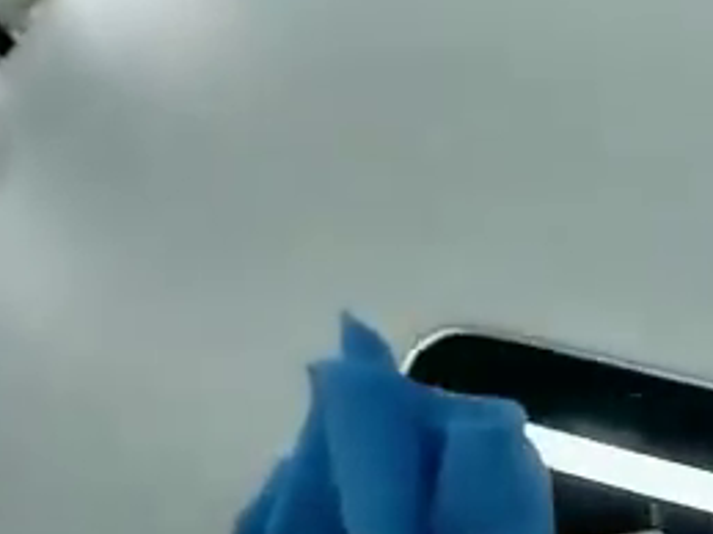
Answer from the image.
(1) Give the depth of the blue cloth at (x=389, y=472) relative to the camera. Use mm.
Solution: 110 millimeters.
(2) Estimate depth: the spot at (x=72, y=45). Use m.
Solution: 0.409 meters.
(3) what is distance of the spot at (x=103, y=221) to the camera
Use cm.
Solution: 25.3 centimeters.
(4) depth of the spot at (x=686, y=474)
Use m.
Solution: 0.111 meters.
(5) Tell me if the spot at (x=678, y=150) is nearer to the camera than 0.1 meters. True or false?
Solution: False.
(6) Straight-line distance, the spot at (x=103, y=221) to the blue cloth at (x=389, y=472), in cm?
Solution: 19.9 centimeters.
